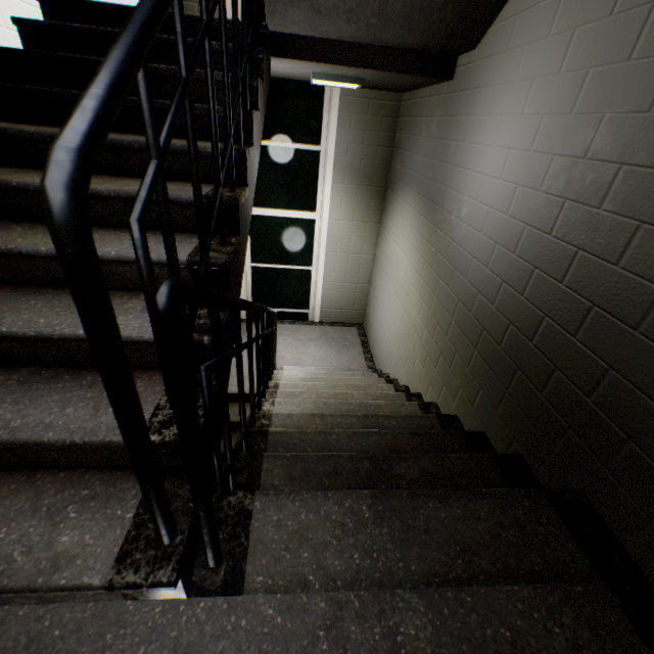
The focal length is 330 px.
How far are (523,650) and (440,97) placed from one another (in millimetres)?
3608

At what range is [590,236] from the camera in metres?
1.38

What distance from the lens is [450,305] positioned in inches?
102

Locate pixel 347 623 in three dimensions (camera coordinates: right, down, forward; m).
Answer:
(0.06, 0.85, 0.94)

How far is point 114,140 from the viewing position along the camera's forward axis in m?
1.58

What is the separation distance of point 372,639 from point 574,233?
170 cm

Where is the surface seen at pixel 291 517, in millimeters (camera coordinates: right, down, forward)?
(-126, 682, 1170)

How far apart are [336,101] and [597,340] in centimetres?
405

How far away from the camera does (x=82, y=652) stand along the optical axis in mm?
839

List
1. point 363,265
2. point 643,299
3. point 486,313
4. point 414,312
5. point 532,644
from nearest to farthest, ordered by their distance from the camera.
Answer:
point 532,644, point 643,299, point 486,313, point 414,312, point 363,265

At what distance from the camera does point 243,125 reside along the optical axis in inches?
73.2

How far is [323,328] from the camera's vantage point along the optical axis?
555cm

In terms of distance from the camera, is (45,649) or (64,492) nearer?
(45,649)

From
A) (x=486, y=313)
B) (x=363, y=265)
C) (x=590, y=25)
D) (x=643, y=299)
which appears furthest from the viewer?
(x=363, y=265)

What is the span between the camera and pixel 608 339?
1276 millimetres

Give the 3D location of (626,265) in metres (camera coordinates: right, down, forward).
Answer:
(1.12, -0.23, 1.22)

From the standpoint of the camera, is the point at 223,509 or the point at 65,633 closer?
the point at 65,633

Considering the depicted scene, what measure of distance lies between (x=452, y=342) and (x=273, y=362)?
6.35 feet

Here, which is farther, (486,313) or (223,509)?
(486,313)

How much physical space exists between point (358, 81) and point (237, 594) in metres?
3.89

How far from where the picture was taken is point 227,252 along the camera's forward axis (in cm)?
139

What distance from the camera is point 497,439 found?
6.34 feet

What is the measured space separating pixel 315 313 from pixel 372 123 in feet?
9.48
